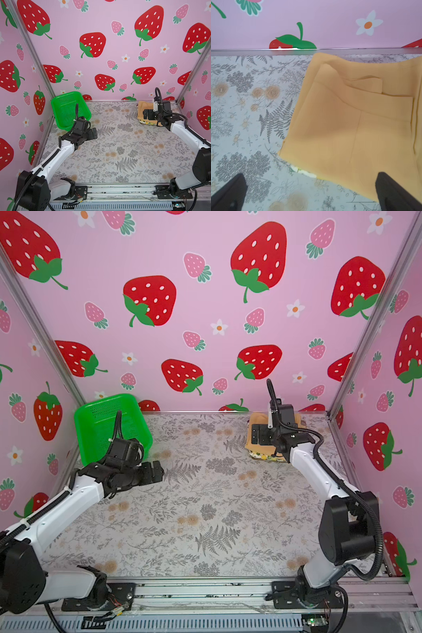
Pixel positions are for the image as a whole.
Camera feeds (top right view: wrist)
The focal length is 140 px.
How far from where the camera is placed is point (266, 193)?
266 millimetres

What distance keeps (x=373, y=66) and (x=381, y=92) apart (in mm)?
59

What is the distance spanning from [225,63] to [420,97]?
479 mm

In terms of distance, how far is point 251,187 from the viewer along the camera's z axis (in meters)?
0.271

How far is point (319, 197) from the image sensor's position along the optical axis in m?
0.261

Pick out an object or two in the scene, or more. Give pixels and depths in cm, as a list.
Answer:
- mustard-yellow skirt (350, 122): 24.8 cm

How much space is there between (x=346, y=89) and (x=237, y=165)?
0.276m

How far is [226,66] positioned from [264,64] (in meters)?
0.118

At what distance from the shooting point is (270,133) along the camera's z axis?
0.308 m

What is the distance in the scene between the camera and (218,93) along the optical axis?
0.354m

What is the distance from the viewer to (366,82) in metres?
0.278

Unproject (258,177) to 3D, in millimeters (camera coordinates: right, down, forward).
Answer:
(-120, 140, 276)

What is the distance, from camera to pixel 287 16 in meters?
0.328

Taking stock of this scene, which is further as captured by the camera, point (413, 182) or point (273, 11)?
point (273, 11)

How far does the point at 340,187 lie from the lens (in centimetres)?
26.6

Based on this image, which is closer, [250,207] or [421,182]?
[421,182]

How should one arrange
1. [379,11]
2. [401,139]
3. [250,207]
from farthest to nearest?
[379,11], [250,207], [401,139]

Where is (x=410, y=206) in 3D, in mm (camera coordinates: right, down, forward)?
(45, 45, 67)
